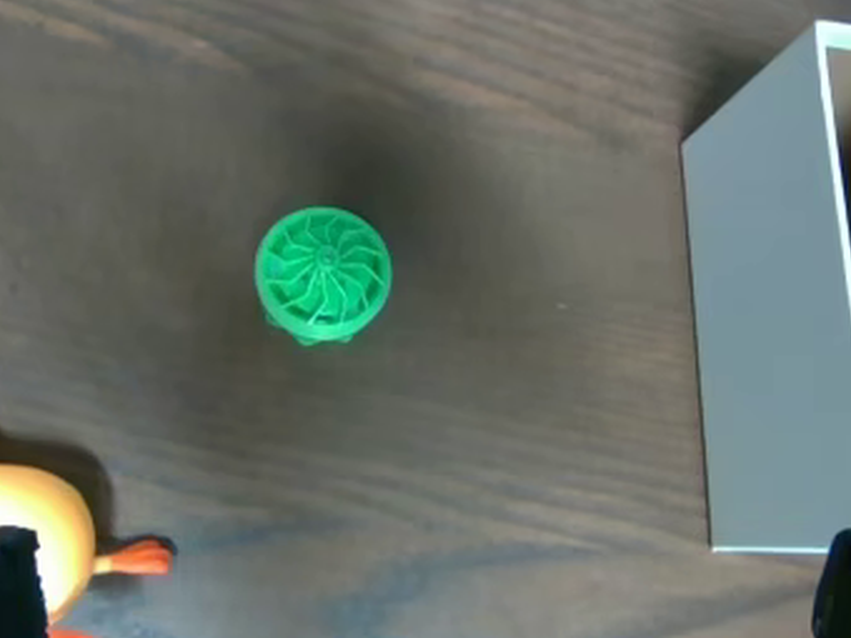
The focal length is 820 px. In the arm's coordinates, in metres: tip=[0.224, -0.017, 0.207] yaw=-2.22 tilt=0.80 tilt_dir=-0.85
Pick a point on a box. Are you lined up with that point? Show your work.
Box: at (839, 444)
Where the gripper would land if lowered straight down: (289, 563)
Error right in the image ≈ 0.165 m
Error up in the image ≈ 0.037 m
Image right, in the arm's axes = (cos(yaw), sin(yaw)) = (cos(-2.22), sin(-2.22)) = (-0.605, -0.797)
Image up, in the arm's axes = (-sin(yaw), cos(yaw)) = (0.797, -0.605)
Move = error right × image right + error up × image up = 0.165 × (-0.605, -0.797) + 0.037 × (0.797, -0.605) = (-0.070, -0.154) m
Goal = tip + move = (0.224, -0.017) + (-0.070, -0.154) = (0.154, -0.171) m
Length of the move = √((-0.070)² + (-0.154)²) = 0.169 m
Lined up (within 0.02 m)? 0.169 ≥ 0.02, so no
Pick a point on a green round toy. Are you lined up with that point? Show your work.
Green round toy: at (321, 251)
Where the gripper would land if lowered straight down: (289, 563)
Error right in the image ≈ 0.002 m
Error up in the image ≈ 0.111 m
Image right, in the arm's axes = (cos(yaw), sin(yaw)) = (cos(-2.22), sin(-2.22)) = (-0.605, -0.797)
Image up, in the arm's axes = (-sin(yaw), cos(yaw)) = (0.797, -0.605)
Move = error right × image right + error up × image up = 0.002 × (-0.605, -0.797) + 0.111 × (0.797, -0.605) = (0.087, -0.069) m
Goal = tip + move = (0.224, -0.017) + (0.087, -0.069) = (0.311, -0.086) m
Length of the move = √(0.087² + (-0.069)²) = 0.111 m
Lined up (within 0.02 m)? 0.111 ≥ 0.02, so no
